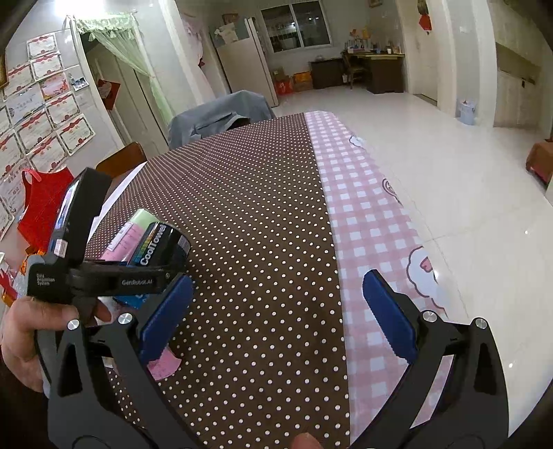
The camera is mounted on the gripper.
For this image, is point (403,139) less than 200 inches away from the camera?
Yep.
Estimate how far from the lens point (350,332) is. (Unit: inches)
About 6.1 inches from the camera.
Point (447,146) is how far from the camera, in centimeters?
Maybe 147.6 centimeters.
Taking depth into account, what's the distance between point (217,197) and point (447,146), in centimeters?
I get 213.6 centimeters.
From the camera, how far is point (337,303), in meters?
Roughly 0.177 meters from the viewpoint.
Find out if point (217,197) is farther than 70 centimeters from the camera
Nope.
